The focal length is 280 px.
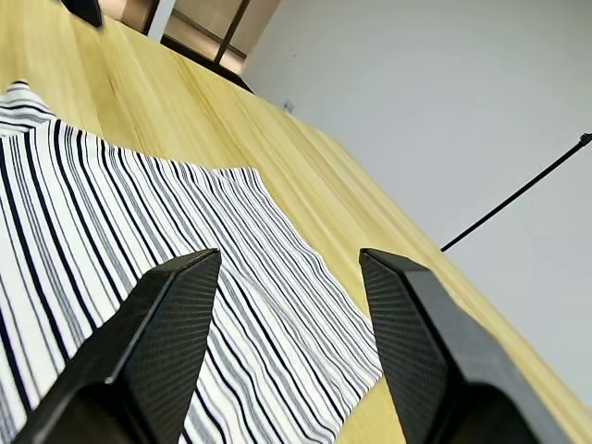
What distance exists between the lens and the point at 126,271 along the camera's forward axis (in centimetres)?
20.2

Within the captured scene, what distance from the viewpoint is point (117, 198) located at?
0.25 meters

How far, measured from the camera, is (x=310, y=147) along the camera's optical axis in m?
0.79

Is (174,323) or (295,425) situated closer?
(174,323)

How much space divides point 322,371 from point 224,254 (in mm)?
140

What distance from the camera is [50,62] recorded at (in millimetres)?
326

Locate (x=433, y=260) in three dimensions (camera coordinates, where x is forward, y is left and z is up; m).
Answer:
(0.740, -0.364, -0.060)

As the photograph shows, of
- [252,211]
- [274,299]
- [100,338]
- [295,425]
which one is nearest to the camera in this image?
[100,338]

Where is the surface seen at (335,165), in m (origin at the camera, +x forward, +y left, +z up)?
(0.814, -0.117, 0.211)

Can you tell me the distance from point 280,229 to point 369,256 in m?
0.29

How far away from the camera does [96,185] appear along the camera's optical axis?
24.2cm

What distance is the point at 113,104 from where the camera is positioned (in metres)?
0.35

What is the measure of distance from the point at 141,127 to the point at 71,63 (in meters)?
0.12

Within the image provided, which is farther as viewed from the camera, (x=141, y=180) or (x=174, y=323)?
(x=141, y=180)

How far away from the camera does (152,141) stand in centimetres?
34.1

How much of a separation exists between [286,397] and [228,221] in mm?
190

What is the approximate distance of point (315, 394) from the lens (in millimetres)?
225

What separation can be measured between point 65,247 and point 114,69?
0.35 metres

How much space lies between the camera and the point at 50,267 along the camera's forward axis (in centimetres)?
17.2

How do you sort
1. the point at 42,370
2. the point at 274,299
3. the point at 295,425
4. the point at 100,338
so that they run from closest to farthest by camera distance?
the point at 100,338
the point at 42,370
the point at 295,425
the point at 274,299

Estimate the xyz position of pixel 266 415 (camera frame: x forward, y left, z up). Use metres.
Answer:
(0.189, 0.019, -0.120)

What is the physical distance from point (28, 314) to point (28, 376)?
0.04m

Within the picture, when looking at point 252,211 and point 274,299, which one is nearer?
point 274,299
